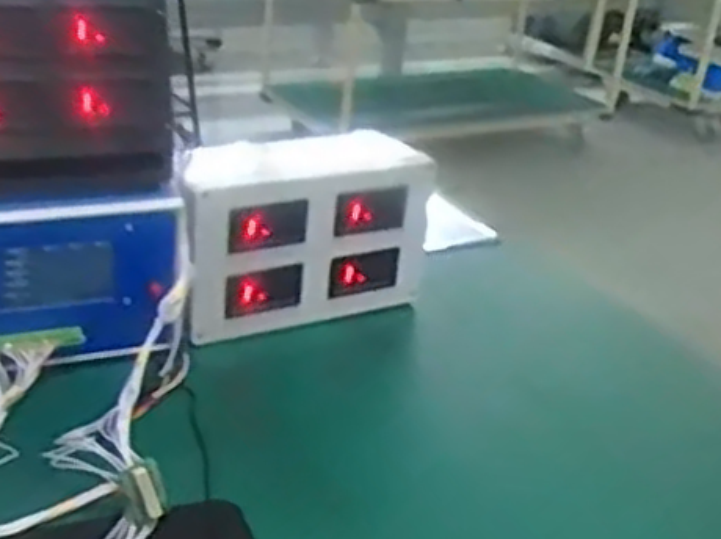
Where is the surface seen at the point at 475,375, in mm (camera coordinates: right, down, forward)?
(104, 96, 963)

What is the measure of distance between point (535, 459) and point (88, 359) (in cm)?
38.0

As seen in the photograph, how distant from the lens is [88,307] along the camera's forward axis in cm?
86.4

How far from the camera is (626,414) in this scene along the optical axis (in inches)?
37.61

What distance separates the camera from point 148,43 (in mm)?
865

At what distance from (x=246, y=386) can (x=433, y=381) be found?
0.177 m

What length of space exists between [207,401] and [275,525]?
0.400 ft

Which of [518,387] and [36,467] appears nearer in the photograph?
[36,467]

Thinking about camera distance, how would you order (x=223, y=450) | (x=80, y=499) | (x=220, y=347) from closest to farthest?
1. (x=80, y=499)
2. (x=223, y=450)
3. (x=220, y=347)

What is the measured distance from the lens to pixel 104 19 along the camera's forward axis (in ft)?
2.750

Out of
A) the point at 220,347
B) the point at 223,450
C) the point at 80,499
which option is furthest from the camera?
the point at 220,347

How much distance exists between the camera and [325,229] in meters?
0.951

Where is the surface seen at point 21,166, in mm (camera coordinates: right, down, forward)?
(-268, -81, 825)

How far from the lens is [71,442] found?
0.780 metres

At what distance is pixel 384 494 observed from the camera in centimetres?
82.7

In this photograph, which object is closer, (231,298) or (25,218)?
(25,218)

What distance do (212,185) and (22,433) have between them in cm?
25.4

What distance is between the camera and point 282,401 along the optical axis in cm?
87.6

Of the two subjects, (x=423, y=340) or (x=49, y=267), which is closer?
(x=49, y=267)

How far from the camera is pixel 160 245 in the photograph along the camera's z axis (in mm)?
872

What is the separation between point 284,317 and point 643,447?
0.334 m

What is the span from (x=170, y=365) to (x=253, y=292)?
103 millimetres

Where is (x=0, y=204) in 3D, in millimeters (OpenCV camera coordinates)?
(-281, -51, 813)
